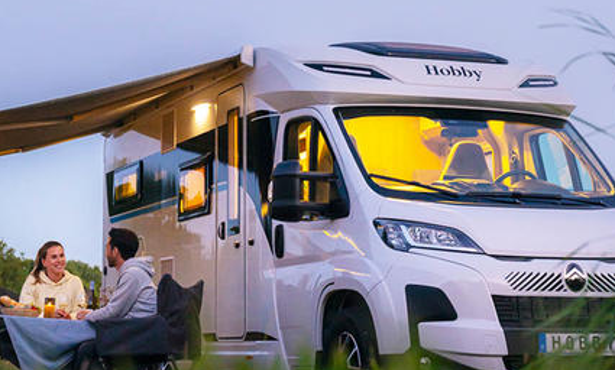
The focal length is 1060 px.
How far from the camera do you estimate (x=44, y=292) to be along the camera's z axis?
32.0 ft

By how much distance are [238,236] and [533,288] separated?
8.52 ft

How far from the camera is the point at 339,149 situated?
7020 millimetres

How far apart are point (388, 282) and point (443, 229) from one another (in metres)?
0.47

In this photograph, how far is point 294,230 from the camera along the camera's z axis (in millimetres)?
7379

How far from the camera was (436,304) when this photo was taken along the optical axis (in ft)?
20.5

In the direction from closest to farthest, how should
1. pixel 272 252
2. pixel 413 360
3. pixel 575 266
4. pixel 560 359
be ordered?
1. pixel 413 360
2. pixel 560 359
3. pixel 575 266
4. pixel 272 252

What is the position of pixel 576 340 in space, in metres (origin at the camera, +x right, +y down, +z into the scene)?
(0.82, 0.48, 3.27)

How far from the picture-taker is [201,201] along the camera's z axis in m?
8.78

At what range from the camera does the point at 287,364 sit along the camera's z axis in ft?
8.22

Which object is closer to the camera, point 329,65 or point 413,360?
point 413,360

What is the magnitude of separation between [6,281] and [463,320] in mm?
26221

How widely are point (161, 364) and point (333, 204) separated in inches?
80.7

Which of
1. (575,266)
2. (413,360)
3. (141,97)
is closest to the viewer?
(413,360)

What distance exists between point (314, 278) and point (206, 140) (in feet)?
7.12

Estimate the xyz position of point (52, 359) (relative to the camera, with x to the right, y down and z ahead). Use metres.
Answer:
(-1.71, 1.17, 7.04)

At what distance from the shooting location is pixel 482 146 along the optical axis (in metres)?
7.50

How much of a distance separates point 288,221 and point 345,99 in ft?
3.10

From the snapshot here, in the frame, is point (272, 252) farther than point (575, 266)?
Yes

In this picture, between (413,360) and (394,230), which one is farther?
(394,230)

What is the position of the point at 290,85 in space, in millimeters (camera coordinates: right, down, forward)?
(-124, -705, 7524)

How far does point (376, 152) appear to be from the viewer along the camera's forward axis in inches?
281

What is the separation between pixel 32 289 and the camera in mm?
9750
